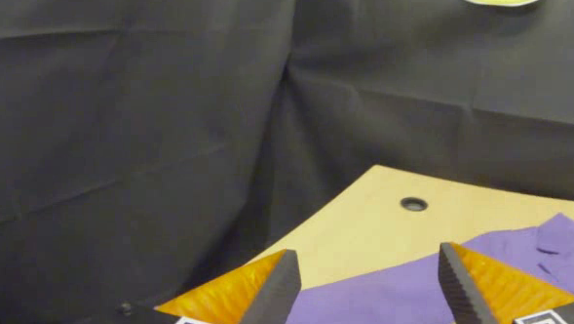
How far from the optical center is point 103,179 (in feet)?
2.424

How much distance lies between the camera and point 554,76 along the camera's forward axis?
1.670 feet

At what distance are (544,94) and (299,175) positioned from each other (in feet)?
3.013

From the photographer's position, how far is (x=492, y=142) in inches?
26.59

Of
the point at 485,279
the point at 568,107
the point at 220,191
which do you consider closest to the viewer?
the point at 485,279

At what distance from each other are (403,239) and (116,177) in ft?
2.382

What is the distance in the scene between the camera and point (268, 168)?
1249 millimetres

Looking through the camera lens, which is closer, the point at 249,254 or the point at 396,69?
the point at 396,69

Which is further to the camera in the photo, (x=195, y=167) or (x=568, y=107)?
(x=195, y=167)

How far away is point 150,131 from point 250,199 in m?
0.527

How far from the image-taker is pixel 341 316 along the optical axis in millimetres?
363

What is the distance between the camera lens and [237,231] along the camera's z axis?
1199mm

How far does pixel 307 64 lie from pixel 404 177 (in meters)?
0.589

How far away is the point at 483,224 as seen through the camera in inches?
19.96

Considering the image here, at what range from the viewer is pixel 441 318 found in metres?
0.327

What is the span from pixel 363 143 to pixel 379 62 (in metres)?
0.298

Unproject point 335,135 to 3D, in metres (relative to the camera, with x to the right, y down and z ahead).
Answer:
(0.165, -0.103, 1.046)

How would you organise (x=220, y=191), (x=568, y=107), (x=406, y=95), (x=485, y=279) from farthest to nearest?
(x=220, y=191)
(x=406, y=95)
(x=568, y=107)
(x=485, y=279)

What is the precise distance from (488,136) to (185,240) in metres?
0.993

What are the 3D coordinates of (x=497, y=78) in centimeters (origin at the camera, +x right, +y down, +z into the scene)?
(52.1, -22.5, 62.1)

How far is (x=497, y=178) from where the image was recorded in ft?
2.254

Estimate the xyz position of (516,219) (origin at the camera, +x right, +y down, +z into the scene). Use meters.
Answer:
(0.450, 0.156, 0.500)
